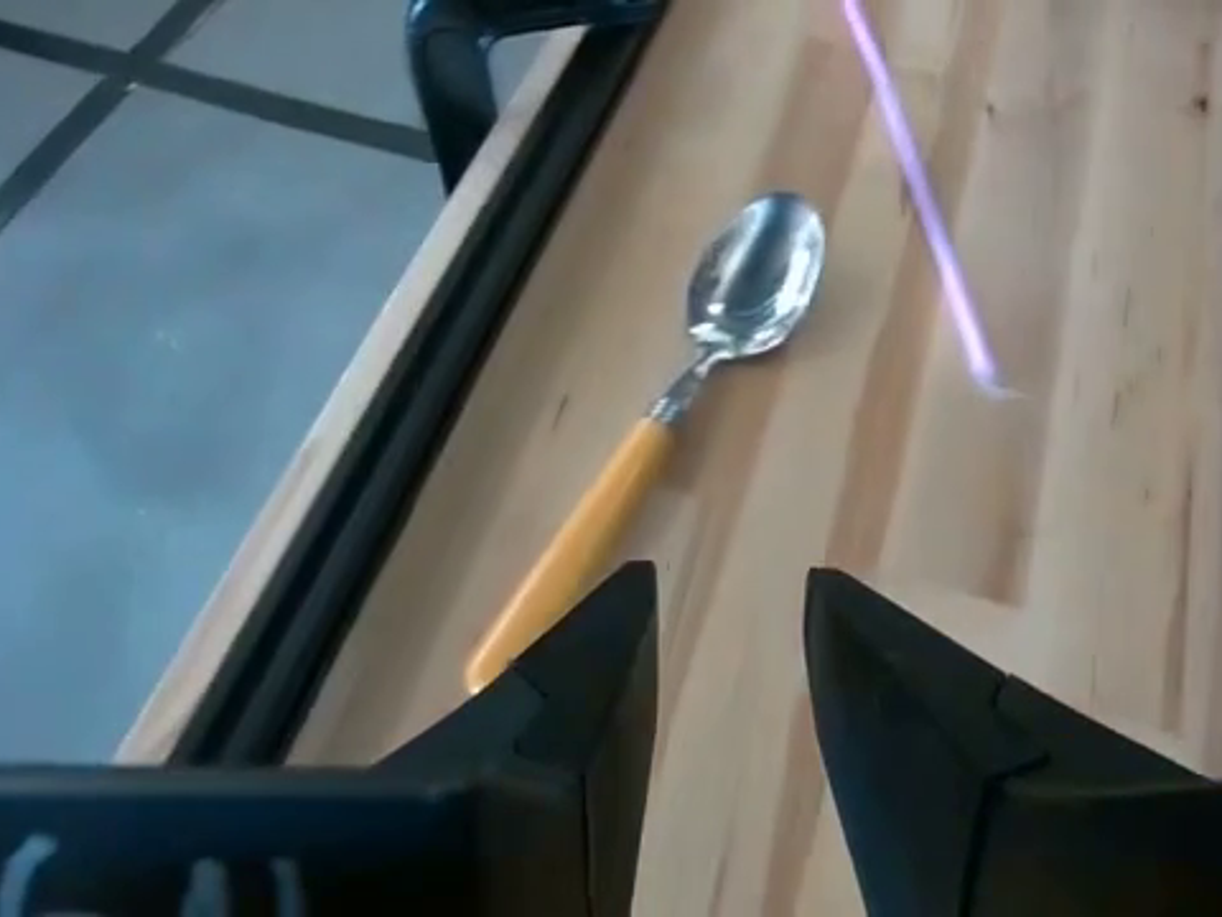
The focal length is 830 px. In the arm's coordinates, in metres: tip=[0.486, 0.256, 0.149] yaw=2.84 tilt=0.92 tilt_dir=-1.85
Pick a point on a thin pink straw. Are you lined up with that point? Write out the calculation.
Thin pink straw: at (922, 189)
Where the gripper would land if it went straight down: (728, 800)
Offset right in the picture ≈ 0.079 m
Offset up in the picture ≈ 0.211 m
Picture right, in the arm's axes = (cos(yaw), sin(yaw)) = (cos(2.84), sin(2.84)) = (-0.955, 0.297)
Picture up, in the arm's axes = (-sin(yaw), cos(yaw)) = (-0.297, -0.955)
Move = offset right × picture right + offset up × picture up = 0.079 × (-0.955, 0.297) + 0.211 × (-0.297, -0.955) = (-0.138, -0.178) m
New position = tip + move = (0.486, 0.256) + (-0.138, -0.178) = (0.348, 0.078) m
Distance to move = √((-0.138)² + (-0.178)²) = 0.225 m
Lined up (within 0.02 m)? 0.225 ≥ 0.02, so no
